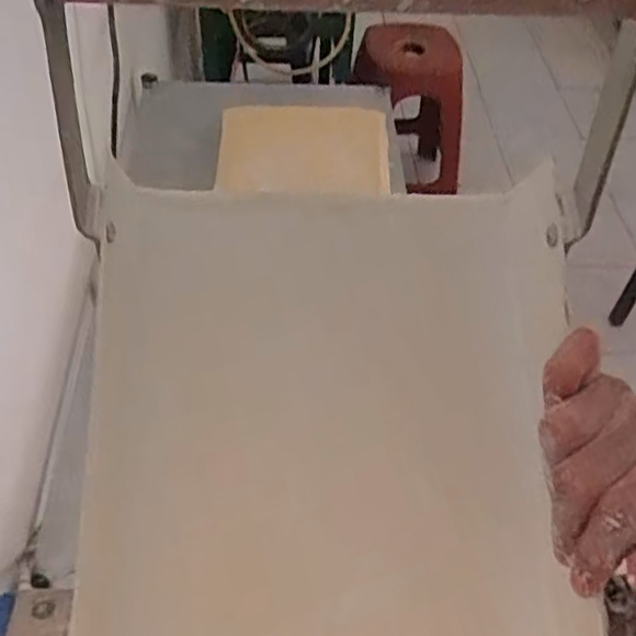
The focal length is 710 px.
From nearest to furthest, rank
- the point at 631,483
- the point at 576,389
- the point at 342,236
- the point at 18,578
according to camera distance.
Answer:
the point at 631,483 → the point at 576,389 → the point at 342,236 → the point at 18,578

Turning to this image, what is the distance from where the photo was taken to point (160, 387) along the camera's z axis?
0.45 m

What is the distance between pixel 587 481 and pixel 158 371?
0.26m

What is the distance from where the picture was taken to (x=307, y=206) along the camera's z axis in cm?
42.2

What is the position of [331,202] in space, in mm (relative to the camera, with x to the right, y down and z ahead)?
(8, -70, 425)

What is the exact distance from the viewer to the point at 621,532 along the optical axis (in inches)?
10.85

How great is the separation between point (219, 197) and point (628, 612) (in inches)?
11.75

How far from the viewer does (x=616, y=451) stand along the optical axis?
29.6cm

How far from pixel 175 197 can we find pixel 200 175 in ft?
2.28

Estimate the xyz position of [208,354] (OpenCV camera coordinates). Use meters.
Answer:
(-0.069, 0.023, 0.455)

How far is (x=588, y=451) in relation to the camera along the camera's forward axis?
296mm

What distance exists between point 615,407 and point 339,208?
19.6cm

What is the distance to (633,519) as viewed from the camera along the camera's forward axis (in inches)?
10.76

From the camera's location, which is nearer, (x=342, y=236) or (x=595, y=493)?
(x=595, y=493)

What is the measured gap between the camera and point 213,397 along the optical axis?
0.47 metres

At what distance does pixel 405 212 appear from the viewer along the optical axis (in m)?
0.44

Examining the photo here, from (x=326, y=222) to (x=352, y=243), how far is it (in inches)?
1.08

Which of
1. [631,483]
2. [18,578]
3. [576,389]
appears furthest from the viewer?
[18,578]

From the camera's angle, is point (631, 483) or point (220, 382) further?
point (220, 382)

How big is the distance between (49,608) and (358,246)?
10.17 inches

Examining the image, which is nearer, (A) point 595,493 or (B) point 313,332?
(A) point 595,493

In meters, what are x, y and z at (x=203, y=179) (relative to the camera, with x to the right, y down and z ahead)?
(-0.180, -0.219, 1.111)

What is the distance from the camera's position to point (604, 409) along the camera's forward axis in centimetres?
30.6
